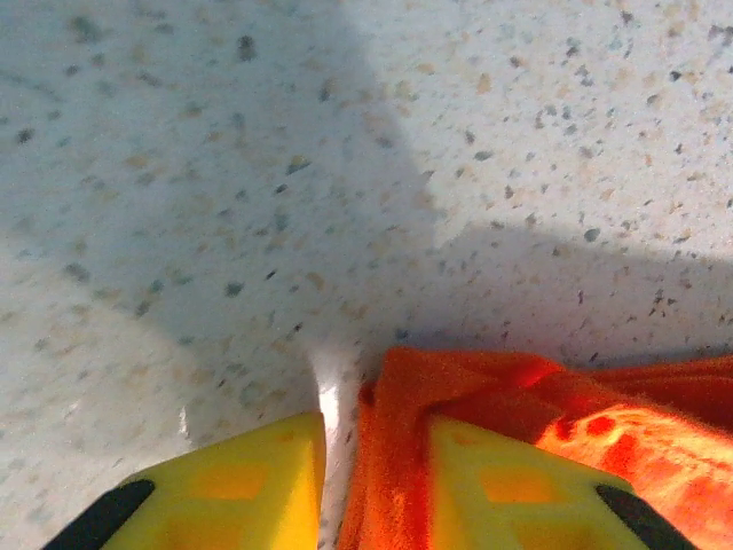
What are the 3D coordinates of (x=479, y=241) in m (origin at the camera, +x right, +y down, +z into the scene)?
(0.022, -0.007, 0.089)

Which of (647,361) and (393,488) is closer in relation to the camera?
(393,488)

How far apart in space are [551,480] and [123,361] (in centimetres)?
7.5

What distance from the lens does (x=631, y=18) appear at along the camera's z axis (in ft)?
0.262

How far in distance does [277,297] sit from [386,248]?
23 mm

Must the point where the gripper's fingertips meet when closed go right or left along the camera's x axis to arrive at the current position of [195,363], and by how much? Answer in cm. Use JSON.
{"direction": "left", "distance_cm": 3.4}

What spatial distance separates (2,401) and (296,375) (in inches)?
2.07

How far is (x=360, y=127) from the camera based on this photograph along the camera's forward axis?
7.6cm

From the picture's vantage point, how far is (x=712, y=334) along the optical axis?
0.113m

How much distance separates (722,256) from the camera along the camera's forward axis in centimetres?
10.4

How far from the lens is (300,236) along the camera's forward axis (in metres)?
0.081

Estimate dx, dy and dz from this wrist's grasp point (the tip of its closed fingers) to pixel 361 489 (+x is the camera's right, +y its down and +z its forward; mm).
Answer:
(-2, 15, 8)

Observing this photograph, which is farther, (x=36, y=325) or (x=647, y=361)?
(x=647, y=361)

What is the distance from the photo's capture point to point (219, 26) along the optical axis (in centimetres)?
6.7

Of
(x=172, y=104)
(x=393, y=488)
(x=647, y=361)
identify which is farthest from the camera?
(x=647, y=361)

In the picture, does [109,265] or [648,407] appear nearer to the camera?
[109,265]

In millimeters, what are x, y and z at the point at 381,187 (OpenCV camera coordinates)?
(3, -16, 81)

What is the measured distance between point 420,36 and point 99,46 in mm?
49

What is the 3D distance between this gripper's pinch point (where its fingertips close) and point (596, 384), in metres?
0.051

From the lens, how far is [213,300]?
81 mm

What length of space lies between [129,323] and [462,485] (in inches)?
2.45

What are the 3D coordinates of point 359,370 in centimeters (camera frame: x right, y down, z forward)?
(-0.2, 2.0, 9.3)

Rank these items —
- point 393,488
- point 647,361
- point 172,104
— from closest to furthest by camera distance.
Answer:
point 172,104 < point 393,488 < point 647,361

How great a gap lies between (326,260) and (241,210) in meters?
0.018

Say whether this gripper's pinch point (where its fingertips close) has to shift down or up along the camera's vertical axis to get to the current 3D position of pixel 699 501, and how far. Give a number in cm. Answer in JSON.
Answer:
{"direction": "down", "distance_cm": 2.7}

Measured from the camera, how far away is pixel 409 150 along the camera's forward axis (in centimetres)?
8.0

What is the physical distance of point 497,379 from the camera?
9.4cm
